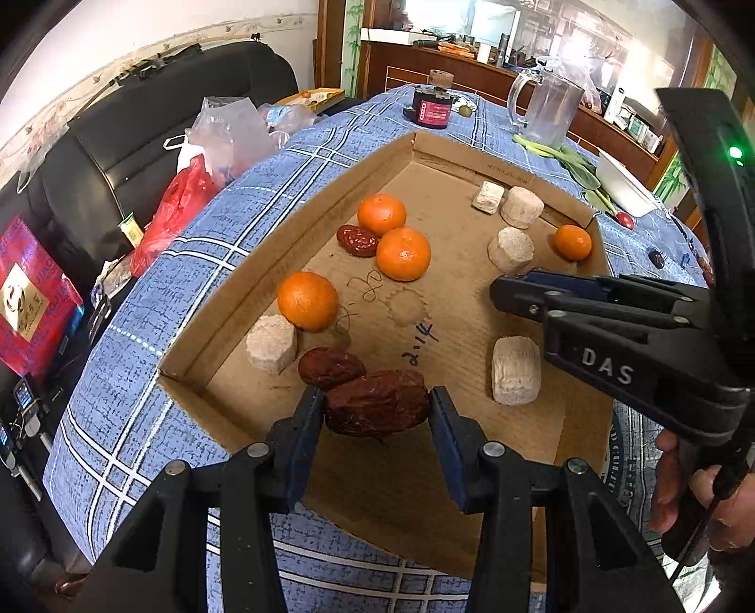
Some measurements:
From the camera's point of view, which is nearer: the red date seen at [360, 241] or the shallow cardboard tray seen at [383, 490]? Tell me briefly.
Looks like the shallow cardboard tray.

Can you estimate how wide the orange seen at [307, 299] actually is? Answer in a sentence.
My estimate is 3.2 centimeters.

